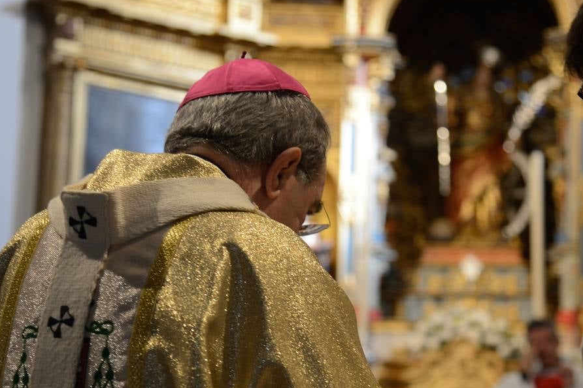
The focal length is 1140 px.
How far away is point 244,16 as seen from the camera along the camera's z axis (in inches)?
357

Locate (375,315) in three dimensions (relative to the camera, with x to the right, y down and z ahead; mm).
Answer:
(640, 924, 8687)

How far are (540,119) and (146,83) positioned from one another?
3.26 meters

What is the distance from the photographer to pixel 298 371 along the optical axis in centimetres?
183

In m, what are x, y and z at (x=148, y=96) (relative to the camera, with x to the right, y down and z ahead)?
(-1.07, -0.73, 8.58)

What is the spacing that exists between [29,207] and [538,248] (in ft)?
11.6

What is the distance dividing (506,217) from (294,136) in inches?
290

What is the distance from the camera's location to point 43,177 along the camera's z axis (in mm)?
8031

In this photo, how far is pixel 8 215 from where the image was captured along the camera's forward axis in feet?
25.6

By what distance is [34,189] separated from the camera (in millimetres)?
8078

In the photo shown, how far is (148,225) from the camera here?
1953 millimetres

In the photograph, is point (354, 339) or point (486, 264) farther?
point (486, 264)

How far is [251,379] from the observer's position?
1.83 meters

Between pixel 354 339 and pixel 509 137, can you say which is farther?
pixel 509 137

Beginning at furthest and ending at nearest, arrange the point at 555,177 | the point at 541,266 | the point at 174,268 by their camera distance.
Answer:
1. the point at 555,177
2. the point at 541,266
3. the point at 174,268

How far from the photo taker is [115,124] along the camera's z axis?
8417 millimetres

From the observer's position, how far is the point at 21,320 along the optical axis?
2.01 meters

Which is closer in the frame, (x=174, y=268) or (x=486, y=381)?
(x=174, y=268)

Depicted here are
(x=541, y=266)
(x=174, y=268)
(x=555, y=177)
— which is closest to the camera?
(x=174, y=268)

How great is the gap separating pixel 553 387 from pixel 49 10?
14.5ft

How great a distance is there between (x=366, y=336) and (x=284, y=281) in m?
6.63

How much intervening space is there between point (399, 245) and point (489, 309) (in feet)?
3.13

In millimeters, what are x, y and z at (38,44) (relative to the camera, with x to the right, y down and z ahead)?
(-1811, -1071, 8227)
